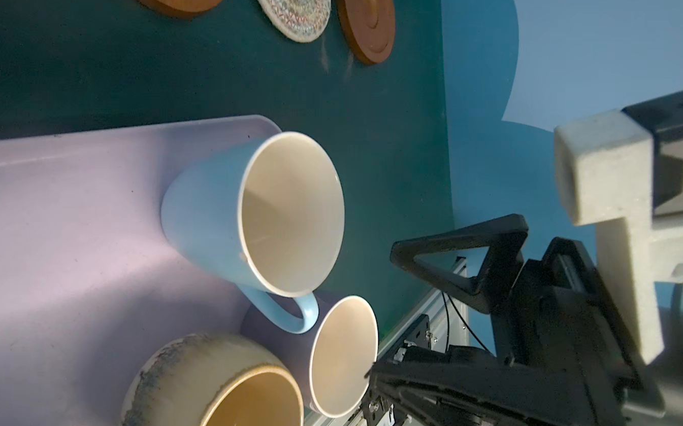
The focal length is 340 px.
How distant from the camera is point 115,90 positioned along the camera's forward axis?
203mm

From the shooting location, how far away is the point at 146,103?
0.217 meters

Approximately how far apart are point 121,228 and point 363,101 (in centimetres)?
30.0

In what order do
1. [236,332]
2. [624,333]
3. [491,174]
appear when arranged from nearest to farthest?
[624,333] → [236,332] → [491,174]

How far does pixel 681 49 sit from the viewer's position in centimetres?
50.2

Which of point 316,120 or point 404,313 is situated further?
point 404,313

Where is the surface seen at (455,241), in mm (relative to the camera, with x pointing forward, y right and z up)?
(220, 71, -18)

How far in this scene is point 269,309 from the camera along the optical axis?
0.215 m

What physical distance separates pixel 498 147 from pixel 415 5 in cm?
26.4

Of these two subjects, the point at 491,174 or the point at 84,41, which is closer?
the point at 84,41

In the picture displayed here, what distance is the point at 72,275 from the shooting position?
0.180 m

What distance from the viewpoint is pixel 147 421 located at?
0.164 m

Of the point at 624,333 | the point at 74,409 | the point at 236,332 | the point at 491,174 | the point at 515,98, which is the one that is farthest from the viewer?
the point at 491,174

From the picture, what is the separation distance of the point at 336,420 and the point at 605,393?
30.9cm

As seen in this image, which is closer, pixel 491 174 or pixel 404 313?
pixel 404 313

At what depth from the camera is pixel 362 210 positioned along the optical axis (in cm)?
42.2

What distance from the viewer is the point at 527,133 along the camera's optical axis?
23.83 inches

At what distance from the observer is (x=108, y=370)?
19.2 centimetres

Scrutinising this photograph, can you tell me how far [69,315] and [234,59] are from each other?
20.2 centimetres

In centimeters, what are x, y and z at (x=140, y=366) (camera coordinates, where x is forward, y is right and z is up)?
(20.8, -13.3, -9.5)

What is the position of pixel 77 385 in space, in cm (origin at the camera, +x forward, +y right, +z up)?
(17.9, -15.4, -9.3)

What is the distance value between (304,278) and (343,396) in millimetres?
123

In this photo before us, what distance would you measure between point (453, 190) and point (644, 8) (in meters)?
0.329
